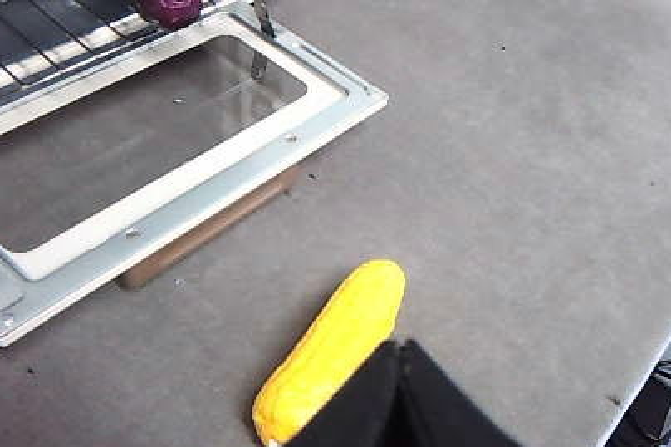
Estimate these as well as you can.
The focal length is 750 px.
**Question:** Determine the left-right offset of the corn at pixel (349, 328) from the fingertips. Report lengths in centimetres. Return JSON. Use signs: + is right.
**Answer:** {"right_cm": -2.7}

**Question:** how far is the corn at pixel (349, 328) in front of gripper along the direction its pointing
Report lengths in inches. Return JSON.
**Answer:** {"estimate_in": 10.1}

